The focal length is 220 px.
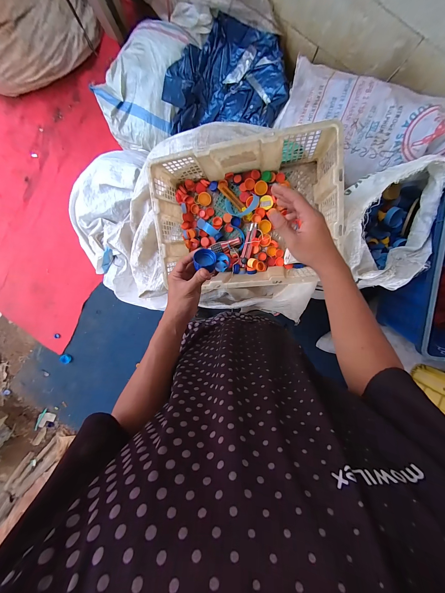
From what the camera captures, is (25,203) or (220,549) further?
(25,203)

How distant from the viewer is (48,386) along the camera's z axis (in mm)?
1558

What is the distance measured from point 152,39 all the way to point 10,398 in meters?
2.283

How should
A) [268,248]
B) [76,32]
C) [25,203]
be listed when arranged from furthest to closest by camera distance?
1. [25,203]
2. [76,32]
3. [268,248]

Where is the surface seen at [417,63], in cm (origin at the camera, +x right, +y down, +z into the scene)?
(63.7, -76.0, 71.8)

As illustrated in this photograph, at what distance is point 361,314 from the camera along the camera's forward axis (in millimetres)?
353

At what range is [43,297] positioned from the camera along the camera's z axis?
4.692 ft

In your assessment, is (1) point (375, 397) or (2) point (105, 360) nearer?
(1) point (375, 397)

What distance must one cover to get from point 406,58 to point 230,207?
2.497 feet

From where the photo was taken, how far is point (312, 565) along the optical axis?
14.5 cm

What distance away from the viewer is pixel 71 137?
4.569 feet

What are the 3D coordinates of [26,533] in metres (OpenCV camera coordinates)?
(-0.180, 0.218, 0.202)

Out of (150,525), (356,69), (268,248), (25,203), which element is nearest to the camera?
(150,525)

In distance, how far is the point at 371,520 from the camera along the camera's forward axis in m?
0.164

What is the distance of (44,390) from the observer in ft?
5.139

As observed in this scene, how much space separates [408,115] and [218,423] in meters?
1.031

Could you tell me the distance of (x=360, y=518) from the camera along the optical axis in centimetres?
16.4

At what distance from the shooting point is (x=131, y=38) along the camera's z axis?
960 millimetres

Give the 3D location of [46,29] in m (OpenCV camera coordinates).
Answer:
(-0.851, -1.292, 1.064)

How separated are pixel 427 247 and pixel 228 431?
34.45 inches

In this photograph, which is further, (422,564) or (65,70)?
(65,70)

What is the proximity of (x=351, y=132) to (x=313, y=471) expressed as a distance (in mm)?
968

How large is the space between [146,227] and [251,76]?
86.9 cm
